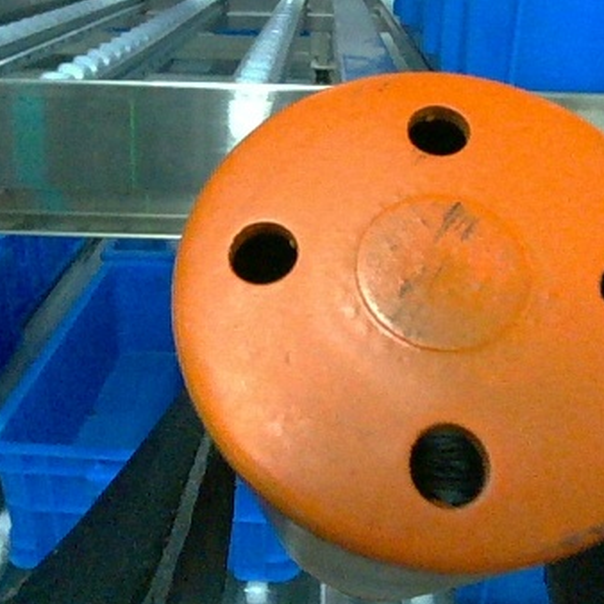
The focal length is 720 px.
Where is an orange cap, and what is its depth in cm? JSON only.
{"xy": [444, 313], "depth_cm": 6.3}
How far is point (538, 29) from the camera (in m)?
0.40
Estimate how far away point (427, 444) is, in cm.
6.3
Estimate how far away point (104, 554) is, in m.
0.07
